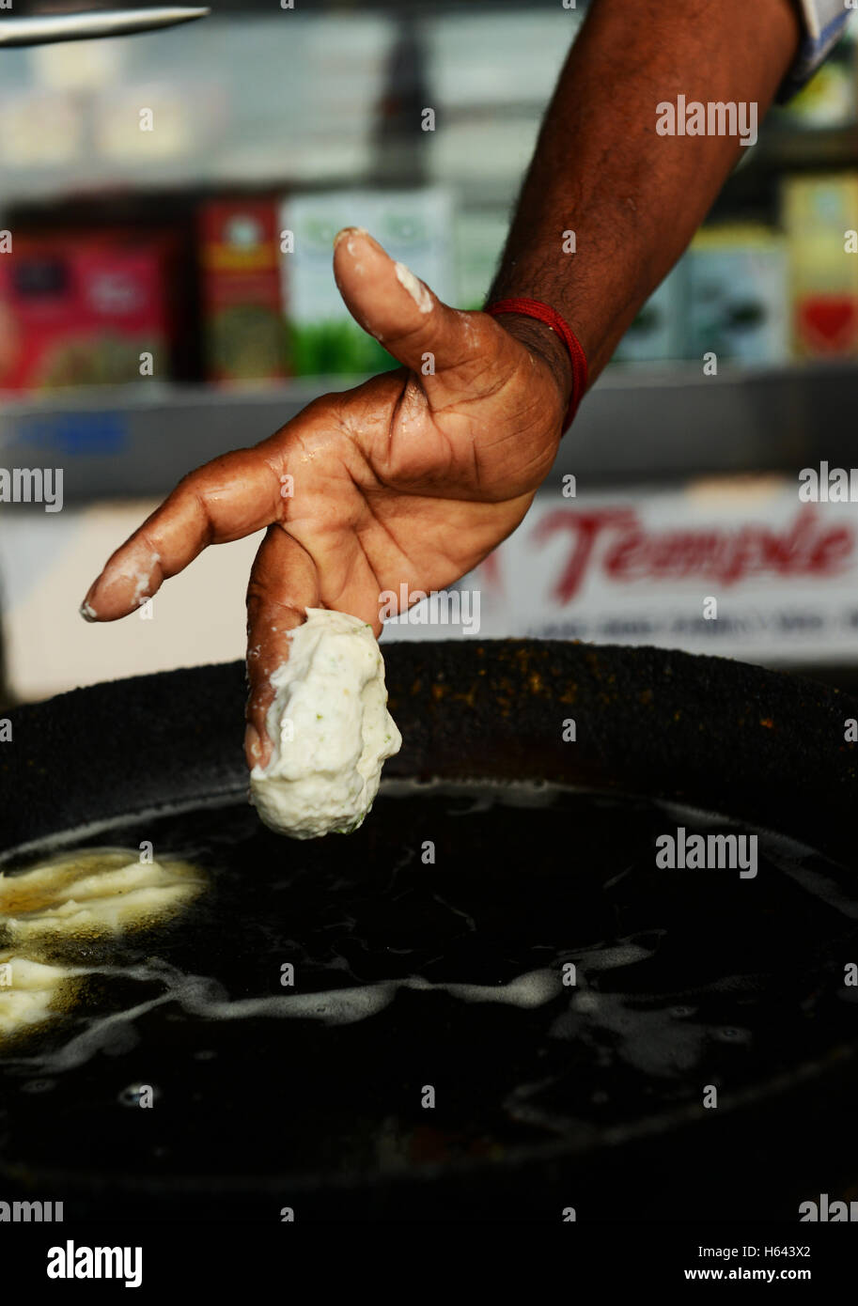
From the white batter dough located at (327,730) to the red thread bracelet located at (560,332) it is 6.6 in.
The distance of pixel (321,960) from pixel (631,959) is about 3.6 in.
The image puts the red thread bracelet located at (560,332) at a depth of 26.4 in.
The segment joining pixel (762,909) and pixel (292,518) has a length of 7.5 in.
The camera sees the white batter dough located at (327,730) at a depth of 23.7 in.
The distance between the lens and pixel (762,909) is 23.6 in.
